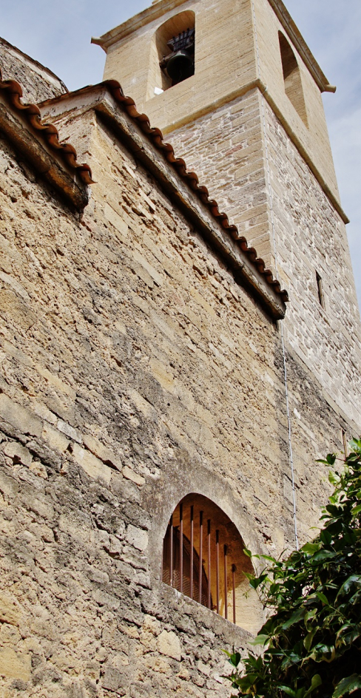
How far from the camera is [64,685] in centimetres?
286

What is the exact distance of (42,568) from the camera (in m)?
2.91

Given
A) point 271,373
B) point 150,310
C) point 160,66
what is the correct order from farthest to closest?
point 160,66 > point 271,373 > point 150,310

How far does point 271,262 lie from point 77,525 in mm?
4605

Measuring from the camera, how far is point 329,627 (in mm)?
2586

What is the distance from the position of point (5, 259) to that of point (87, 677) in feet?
5.76

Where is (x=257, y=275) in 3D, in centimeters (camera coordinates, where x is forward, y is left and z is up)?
(609, -63, 61)

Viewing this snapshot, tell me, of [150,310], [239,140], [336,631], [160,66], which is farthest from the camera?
[160,66]

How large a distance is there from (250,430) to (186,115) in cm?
576

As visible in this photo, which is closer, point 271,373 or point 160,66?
point 271,373

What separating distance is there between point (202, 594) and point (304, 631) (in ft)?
5.84

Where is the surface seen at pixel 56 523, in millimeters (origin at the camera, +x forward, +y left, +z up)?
(3052, 506, -711)

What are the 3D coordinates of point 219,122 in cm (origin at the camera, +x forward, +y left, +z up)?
(918, -49, 286)

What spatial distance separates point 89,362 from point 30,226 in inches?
28.1

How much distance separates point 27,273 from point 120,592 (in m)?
1.48

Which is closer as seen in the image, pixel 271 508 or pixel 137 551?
pixel 137 551

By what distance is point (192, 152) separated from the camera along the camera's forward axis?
9074 mm

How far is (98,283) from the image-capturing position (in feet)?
12.7

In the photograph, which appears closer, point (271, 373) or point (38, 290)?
point (38, 290)

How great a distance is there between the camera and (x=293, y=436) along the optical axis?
5.84m

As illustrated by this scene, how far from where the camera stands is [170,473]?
3.97m

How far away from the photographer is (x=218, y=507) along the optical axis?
4.38 meters

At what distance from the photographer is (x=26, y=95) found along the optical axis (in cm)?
569
